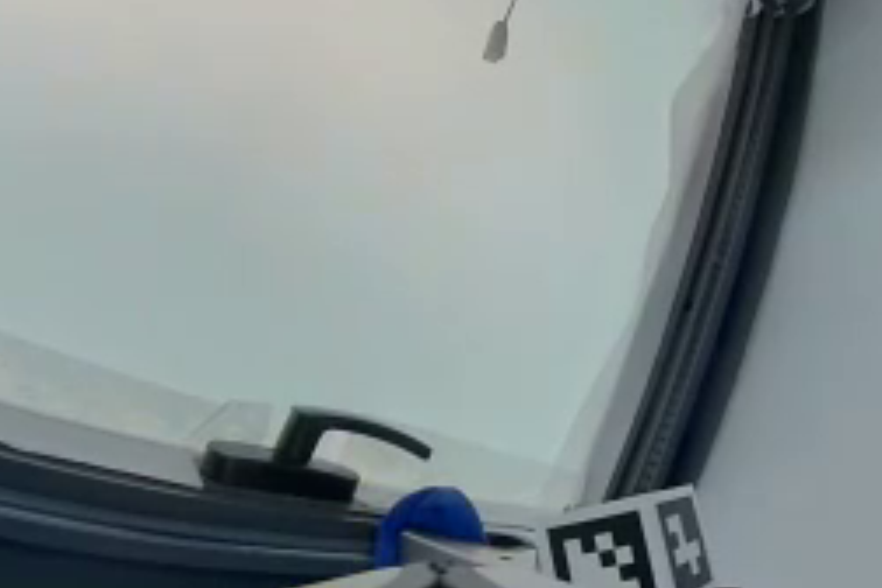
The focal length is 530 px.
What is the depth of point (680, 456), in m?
0.55
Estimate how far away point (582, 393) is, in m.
0.56
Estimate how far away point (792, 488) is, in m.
0.47
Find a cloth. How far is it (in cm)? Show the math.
Location: (428, 526)
Edge pixels: (376, 534), (479, 511)
Apparent size = sqrt((479 - 376)^2 + (534 - 511)^2) = 106 px
Real size: about 7.4 cm
Depth = focal length * real size / apparent size = 530 * 7.4 / 106 = 37.0 cm
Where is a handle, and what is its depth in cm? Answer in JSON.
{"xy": [302, 435], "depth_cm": 35.4}
